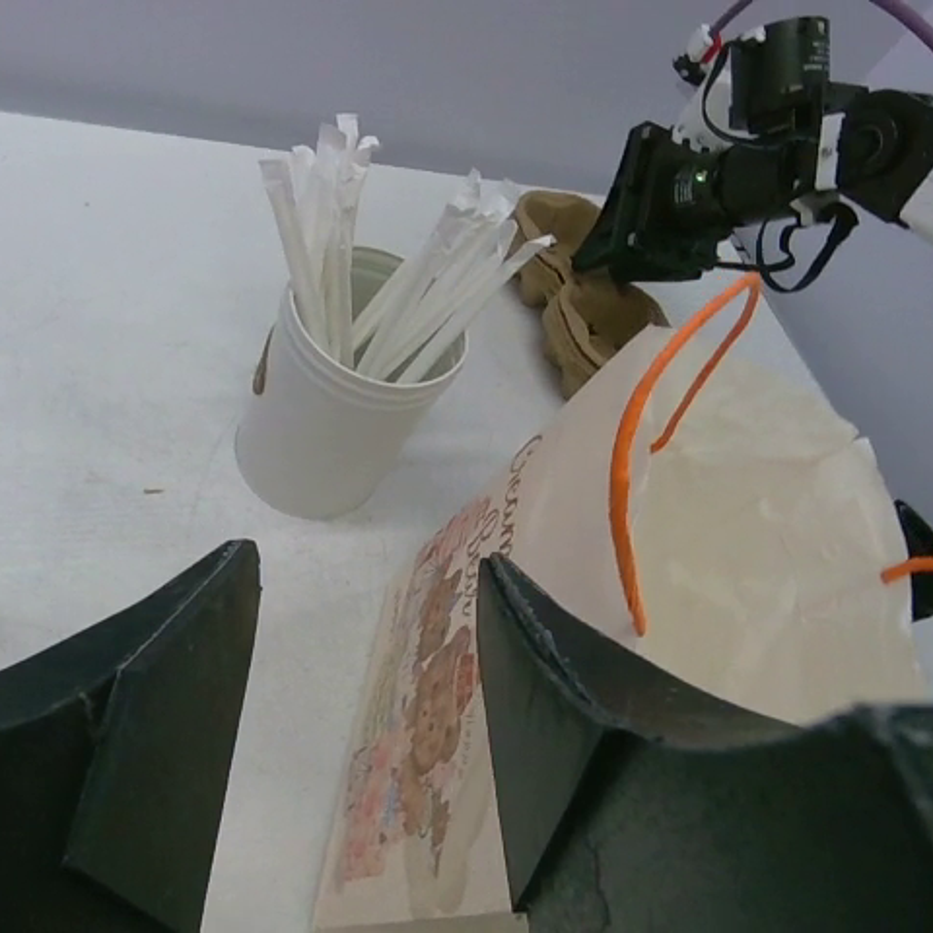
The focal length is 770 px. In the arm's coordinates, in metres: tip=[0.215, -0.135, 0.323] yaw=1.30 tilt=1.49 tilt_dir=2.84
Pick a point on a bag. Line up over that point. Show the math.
Bag: at (720, 533)
Spot straight below the gripper: (181, 830)
Gap right in the picture ≈ 0.216 m
Gap up in the picture ≈ 0.118 m
Picture right, in the arm's axes = (cos(yaw), sin(yaw)) = (cos(1.30), sin(1.30)) = (0.267, 0.964)
Picture up, in the arm's axes = (-sin(yaw), cos(yaw)) = (-0.964, 0.267)
Move = gap right × picture right + gap up × picture up = 0.216 × (0.267, 0.964) + 0.118 × (-0.964, 0.267) = (-0.056, 0.240) m
New position = tip + move = (0.215, -0.135) + (-0.056, 0.240) = (0.159, 0.105) m
Length of the move = √((-0.056)² + 0.240²) = 0.246 m
Lined up before moving (within 0.02 m)? 0.246 ≥ 0.02, so no
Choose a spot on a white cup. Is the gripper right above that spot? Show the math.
White cup: at (323, 432)
Spot straight below the gripper: (181, 830)
Gap right in the picture ≈ 0.037 m
Gap up in the picture ≈ 0.198 m
Picture right, in the arm's axes = (cos(yaw), sin(yaw)) = (cos(1.30), sin(1.30)) = (0.267, 0.964)
Picture up, in the arm's axes = (-sin(yaw), cos(yaw)) = (-0.964, 0.267)
Move = gap right × picture right + gap up × picture up = 0.037 × (0.267, 0.964) + 0.198 × (-0.964, 0.267) = (-0.181, 0.089) m
New position = tip + move = (0.215, -0.135) + (-0.181, 0.089) = (0.034, -0.046) m
Length of the move = √((-0.181)² + 0.089²) = 0.202 m
Lined up (within 0.02 m)? 0.202 ≥ 0.02, so no
